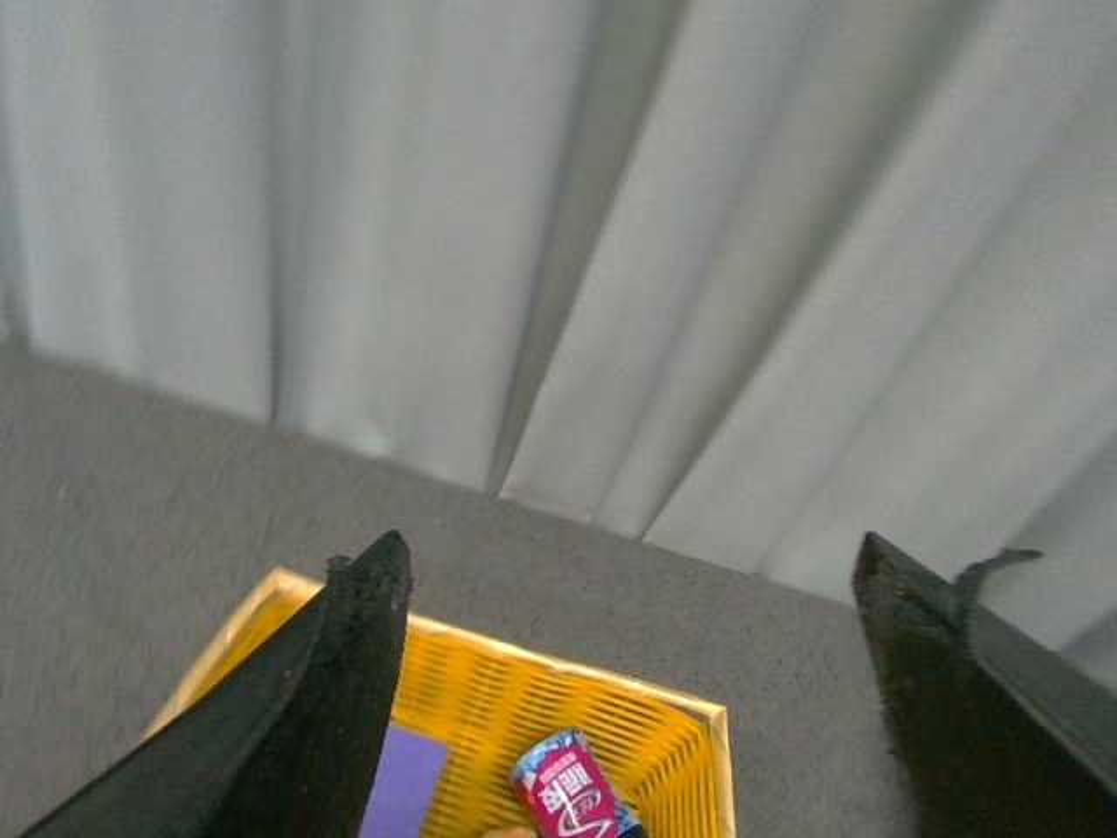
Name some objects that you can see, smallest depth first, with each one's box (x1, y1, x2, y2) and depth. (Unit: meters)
purple box: [360, 723, 449, 838], 0.336 m
red and blue can: [511, 728, 648, 838], 0.362 m
yellow plastic basket: [148, 569, 735, 838], 0.413 m
white curtain: [0, 0, 1117, 686], 0.442 m

